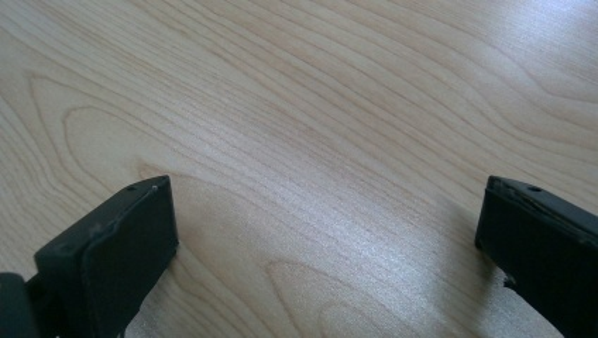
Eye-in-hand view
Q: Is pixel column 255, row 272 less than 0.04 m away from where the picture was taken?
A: no
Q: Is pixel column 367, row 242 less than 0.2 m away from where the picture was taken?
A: yes
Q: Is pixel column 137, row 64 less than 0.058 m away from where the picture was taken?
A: no
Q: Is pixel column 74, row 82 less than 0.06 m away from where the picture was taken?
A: no
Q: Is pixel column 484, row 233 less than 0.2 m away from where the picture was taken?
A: yes
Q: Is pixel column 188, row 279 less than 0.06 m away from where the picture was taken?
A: no
